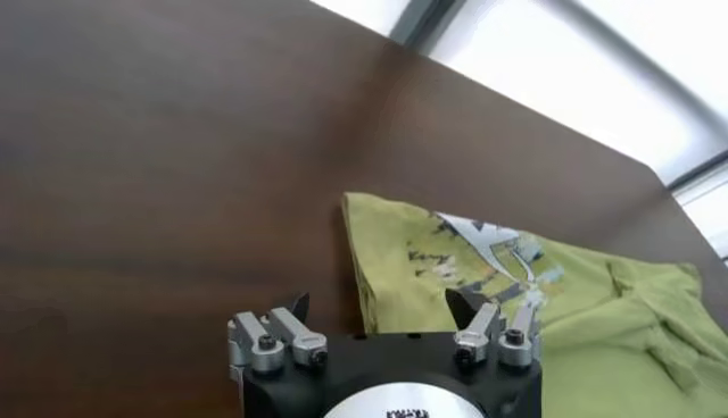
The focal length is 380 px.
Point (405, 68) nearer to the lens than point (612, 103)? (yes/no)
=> yes
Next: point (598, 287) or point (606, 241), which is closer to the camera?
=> point (598, 287)
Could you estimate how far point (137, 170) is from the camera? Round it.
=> about 24 cm
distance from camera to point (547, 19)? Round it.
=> about 73 cm
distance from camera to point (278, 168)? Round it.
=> about 30 cm
